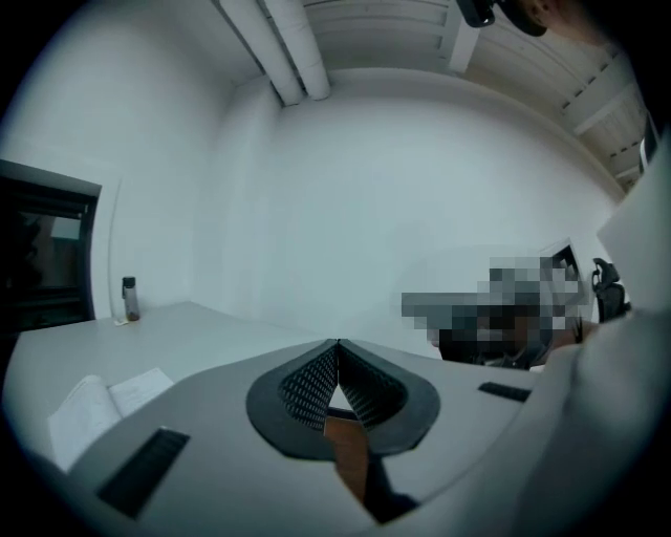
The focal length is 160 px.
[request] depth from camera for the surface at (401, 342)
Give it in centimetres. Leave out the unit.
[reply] 80.6
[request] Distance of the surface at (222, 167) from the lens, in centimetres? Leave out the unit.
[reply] 77.5
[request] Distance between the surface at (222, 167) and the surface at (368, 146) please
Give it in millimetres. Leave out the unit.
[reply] 922
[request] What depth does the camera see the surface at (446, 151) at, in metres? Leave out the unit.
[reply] 0.740
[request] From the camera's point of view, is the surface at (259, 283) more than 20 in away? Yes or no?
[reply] yes
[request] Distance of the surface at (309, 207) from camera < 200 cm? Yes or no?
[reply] yes
